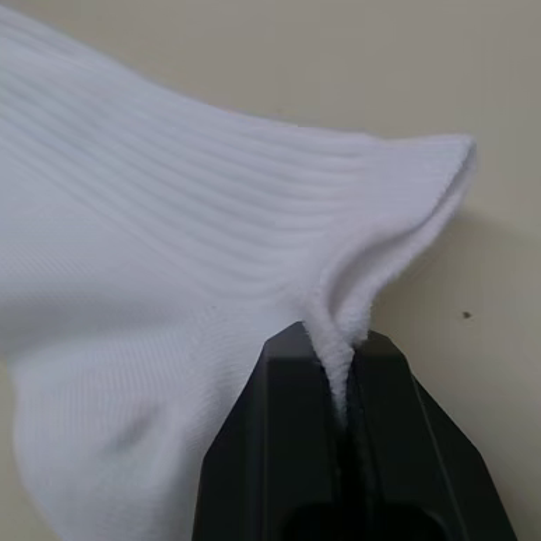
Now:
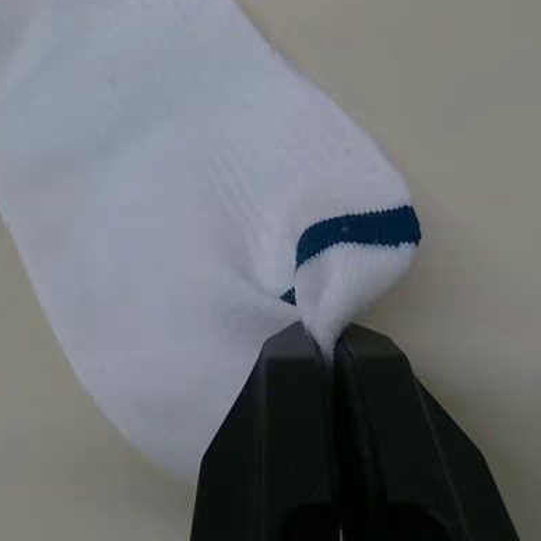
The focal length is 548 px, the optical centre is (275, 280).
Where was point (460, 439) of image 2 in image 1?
on the gripper
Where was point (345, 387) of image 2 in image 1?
on the gripper
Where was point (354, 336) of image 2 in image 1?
on the gripper
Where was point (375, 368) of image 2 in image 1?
on the gripper
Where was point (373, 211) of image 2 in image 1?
moved
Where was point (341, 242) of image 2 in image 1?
moved
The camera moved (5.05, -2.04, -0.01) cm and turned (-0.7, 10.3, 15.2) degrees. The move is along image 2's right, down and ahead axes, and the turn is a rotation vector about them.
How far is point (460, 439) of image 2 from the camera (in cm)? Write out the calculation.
Match in image 1: it moves with the camera, so can't triangulate
Estimated depth ≈ 6.5 cm
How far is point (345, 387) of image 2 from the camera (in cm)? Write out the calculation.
Match in image 1: it moves with the camera, so can't triangulate
Estimated depth ≈ 7.3 cm
